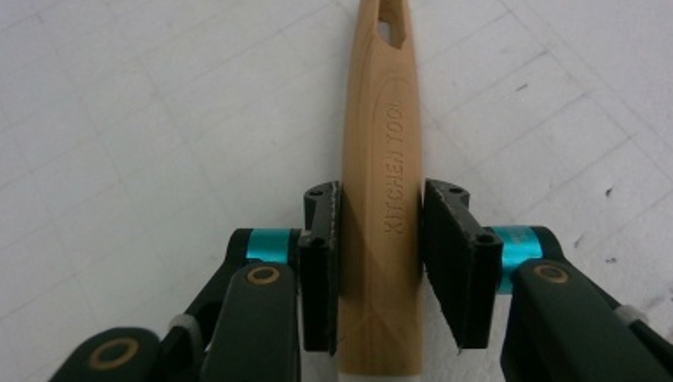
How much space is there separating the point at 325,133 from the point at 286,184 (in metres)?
0.021

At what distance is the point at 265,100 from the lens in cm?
12.7

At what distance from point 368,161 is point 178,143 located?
0.220 feet

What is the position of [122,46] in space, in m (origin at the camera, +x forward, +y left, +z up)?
(0.137, 0.076, 0.052)

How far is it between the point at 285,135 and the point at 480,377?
3.55 inches

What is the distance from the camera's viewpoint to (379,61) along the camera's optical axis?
0.098m

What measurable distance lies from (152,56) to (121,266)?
0.238 ft

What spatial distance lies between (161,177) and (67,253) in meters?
0.035

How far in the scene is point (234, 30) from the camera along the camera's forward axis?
0.136m

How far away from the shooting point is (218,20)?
13.7 centimetres

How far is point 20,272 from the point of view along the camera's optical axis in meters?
0.112

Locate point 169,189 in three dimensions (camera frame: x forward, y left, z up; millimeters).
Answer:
(118, 51, 1)

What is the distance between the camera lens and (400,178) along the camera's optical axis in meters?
0.090

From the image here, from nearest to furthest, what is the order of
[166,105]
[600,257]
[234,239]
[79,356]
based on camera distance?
1. [79,356]
2. [234,239]
3. [600,257]
4. [166,105]

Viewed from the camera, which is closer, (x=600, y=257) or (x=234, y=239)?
(x=234, y=239)

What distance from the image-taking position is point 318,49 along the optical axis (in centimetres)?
13.2

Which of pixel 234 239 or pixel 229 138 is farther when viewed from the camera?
pixel 229 138

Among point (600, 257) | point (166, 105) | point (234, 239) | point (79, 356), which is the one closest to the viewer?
point (79, 356)

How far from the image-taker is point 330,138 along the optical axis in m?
0.122

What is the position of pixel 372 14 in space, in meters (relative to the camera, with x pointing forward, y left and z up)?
(0.105, -0.010, 0.048)

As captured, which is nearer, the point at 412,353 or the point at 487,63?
the point at 412,353

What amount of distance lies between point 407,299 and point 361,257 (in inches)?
0.53

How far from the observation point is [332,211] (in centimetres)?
7.9
